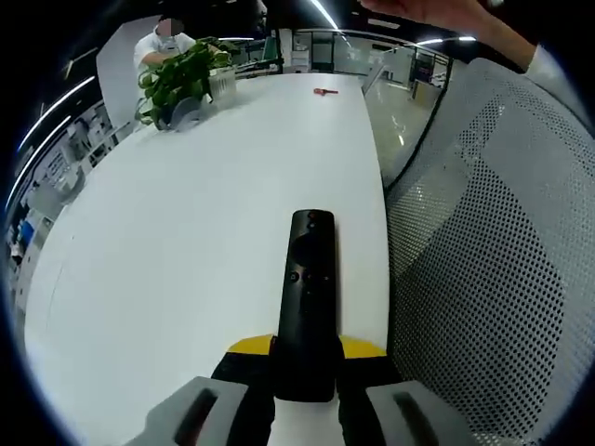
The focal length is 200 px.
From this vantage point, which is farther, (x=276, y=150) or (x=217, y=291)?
(x=276, y=150)

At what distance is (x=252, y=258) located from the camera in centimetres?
16.6

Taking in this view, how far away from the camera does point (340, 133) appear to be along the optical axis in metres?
0.31

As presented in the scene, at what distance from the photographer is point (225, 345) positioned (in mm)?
122

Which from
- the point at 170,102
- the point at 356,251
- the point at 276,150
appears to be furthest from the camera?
the point at 170,102

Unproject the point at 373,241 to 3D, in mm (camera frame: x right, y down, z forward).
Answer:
(60, 3, 173)

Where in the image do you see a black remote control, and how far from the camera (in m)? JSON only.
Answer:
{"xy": [308, 288], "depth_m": 0.125}

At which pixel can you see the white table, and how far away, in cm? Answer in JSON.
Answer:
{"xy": [186, 242], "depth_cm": 17.7}

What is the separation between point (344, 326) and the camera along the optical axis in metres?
0.13

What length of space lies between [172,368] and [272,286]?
0.12 meters

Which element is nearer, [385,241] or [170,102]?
[385,241]

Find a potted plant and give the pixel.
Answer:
(181, 79)

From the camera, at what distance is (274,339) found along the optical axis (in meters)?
0.10

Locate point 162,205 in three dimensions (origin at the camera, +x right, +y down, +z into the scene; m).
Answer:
(-0.200, -0.044, 0.213)

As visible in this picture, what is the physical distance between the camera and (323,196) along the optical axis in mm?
209

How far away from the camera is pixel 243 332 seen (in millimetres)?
128

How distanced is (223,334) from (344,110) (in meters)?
0.50

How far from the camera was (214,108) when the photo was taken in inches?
18.65

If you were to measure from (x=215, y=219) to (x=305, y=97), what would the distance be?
1.692ft

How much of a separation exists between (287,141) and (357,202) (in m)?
0.17
